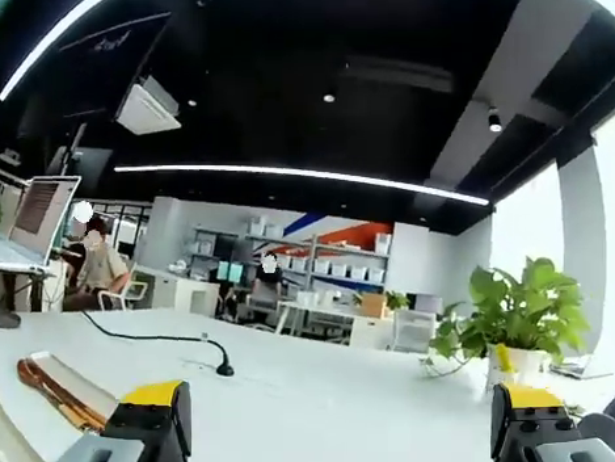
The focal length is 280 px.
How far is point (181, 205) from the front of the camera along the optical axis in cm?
572.7

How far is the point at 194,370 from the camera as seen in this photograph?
477 mm

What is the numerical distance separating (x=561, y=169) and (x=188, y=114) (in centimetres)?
463.1

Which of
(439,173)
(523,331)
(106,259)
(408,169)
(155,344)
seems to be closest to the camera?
(523,331)

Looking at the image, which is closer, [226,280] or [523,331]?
[523,331]

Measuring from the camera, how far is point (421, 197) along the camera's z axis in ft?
15.20

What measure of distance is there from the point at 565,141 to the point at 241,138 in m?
4.16

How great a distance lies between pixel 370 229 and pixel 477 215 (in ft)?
6.95

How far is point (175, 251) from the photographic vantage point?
17.231ft

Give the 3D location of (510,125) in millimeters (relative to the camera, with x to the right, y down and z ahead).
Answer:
(2136, -1240, 2263)

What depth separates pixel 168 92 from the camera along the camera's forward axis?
9.373 feet

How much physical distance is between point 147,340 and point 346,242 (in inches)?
193.32

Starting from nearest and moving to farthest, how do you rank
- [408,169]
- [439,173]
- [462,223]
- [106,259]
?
[106,259] < [439,173] < [408,169] < [462,223]

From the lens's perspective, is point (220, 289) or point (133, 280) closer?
point (133, 280)

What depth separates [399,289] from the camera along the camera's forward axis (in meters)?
4.78

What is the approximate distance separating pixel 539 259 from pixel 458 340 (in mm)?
309

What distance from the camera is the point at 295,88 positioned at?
2726mm

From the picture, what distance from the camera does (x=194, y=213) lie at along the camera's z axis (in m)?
5.63

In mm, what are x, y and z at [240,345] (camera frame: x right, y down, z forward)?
(-209, 338, 768)

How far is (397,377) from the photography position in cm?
63.5

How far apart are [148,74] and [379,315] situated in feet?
12.24

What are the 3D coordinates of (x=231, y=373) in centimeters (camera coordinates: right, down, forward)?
(-16.2, 28.1, 49.4)

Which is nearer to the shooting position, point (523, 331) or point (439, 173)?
point (523, 331)
